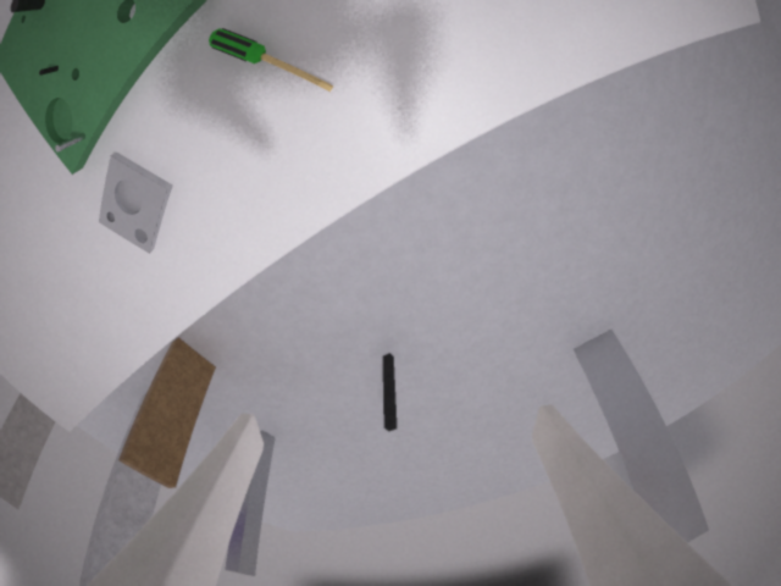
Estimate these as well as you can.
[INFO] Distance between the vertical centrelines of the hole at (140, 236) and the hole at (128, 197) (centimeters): 4.3
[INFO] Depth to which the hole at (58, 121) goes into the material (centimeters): 1.1
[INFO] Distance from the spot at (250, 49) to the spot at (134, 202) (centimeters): 18.6
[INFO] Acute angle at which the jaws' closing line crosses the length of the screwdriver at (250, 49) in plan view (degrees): 34
